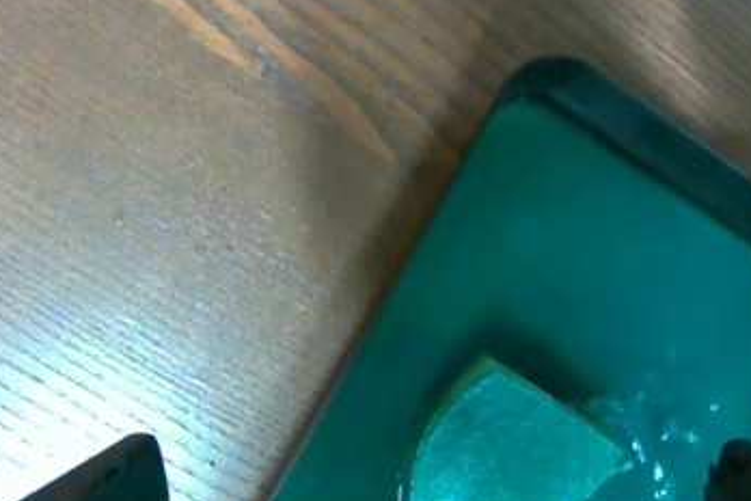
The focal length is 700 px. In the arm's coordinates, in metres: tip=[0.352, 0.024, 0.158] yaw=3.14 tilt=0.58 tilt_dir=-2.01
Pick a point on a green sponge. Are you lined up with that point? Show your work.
Green sponge: pixel (490, 484)
Where the gripper would land: (314, 346)
Gap right in the image ≈ 0.058 m
Gap up in the image ≈ -0.046 m
Image right, in the arm's axes = (cos(yaw), sin(yaw)) = (cos(3.14), sin(3.14)) = (-1.000, 0.002)
Image up, in the arm's axes = (-sin(yaw), cos(yaw)) = (-0.002, -1.000)
Move = gap right * image right + gap up * image up = 0.058 * (-1.000, 0.002) + (-0.046) * (-0.002, -1.000) = (-0.058, 0.046) m
Goal = tip + move = (0.352, 0.024) + (-0.058, 0.046) = (0.294, 0.070) m
Length of the move = sqrt((-0.058)^2 + 0.046^2) = 0.074 m
Lined up (within 0.02 m)? 0.074 >= 0.02, so no
